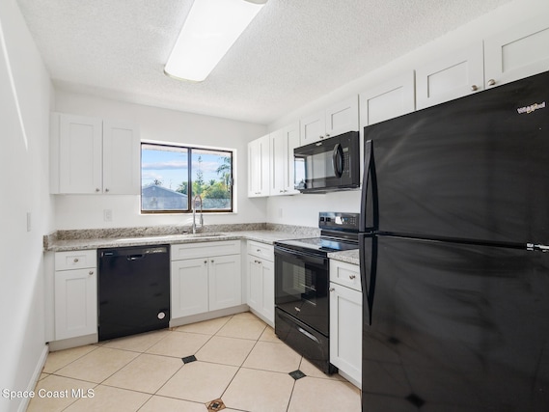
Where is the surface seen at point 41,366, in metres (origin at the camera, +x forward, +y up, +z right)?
(2.11, -1.25, -1.82)

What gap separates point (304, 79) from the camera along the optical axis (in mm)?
2687

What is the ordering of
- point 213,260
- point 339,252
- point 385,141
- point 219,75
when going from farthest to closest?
point 213,260 → point 219,75 → point 339,252 → point 385,141

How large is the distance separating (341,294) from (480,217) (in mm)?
1150

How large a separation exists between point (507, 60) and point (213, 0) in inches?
62.0

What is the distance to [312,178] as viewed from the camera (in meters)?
2.61

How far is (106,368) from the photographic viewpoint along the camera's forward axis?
7.13ft

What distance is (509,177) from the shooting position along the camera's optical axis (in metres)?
0.93

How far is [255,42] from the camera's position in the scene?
206 centimetres

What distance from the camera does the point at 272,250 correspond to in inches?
109

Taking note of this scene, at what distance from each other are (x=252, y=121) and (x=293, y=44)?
1960 millimetres

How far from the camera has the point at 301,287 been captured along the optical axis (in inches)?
91.7

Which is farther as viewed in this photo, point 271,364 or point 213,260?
point 213,260

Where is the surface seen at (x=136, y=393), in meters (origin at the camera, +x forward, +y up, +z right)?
(1.87, -1.29, -0.95)

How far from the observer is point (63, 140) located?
2.62 metres

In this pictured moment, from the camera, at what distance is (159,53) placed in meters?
2.18

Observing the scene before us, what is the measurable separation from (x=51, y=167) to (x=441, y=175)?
313 cm

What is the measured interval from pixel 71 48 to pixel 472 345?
10.1 ft

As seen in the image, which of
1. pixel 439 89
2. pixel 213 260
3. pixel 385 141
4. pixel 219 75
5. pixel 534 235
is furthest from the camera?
pixel 213 260

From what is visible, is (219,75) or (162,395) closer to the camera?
(162,395)

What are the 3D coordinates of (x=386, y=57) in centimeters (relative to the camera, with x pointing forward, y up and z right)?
(230, 124, 93)

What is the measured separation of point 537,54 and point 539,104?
734 millimetres

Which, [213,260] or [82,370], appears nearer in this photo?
[82,370]
